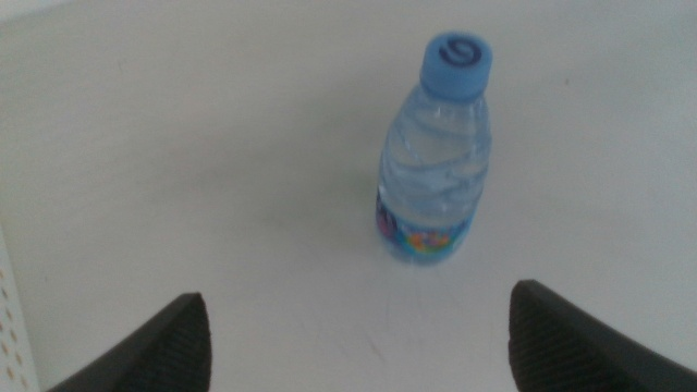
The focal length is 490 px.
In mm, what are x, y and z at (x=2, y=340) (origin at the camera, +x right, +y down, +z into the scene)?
(-207, 86, 295)

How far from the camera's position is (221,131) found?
421 mm

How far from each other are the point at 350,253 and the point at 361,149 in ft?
0.324

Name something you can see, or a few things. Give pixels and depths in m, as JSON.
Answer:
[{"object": "bottle", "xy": [437, 163], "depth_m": 0.247}]

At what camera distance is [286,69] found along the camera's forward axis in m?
0.470

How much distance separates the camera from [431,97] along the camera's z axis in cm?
22.3

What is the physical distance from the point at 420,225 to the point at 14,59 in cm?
44.6

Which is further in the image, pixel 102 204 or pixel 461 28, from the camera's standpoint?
pixel 461 28

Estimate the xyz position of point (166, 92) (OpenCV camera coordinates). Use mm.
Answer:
(-166, -95, 452)

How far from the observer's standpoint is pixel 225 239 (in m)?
0.356

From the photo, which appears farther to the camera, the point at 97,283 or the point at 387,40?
the point at 387,40

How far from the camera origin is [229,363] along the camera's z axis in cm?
30.1

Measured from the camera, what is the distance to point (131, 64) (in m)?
0.476

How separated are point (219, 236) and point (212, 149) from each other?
87 mm

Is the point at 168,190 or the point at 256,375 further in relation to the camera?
the point at 168,190

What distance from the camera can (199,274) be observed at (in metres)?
0.338

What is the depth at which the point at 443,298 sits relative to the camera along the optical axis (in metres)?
0.324

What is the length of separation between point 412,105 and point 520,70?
0.268 metres
